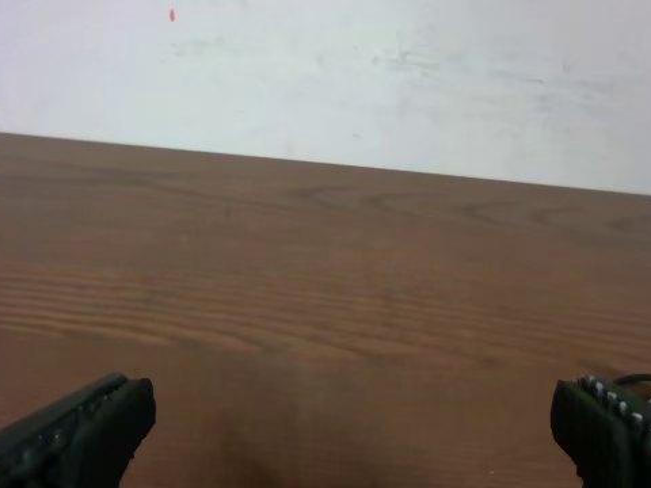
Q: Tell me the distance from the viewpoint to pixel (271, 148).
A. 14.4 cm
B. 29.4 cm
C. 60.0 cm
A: C.
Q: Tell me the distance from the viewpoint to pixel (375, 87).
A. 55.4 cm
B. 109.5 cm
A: A.
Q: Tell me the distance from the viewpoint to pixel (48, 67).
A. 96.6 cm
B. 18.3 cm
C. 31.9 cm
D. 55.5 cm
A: D.
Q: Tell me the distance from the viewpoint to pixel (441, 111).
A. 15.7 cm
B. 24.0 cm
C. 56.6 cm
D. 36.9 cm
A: C.
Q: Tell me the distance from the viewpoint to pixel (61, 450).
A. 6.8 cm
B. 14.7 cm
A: A.
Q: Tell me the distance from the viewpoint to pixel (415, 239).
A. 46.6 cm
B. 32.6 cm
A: A.
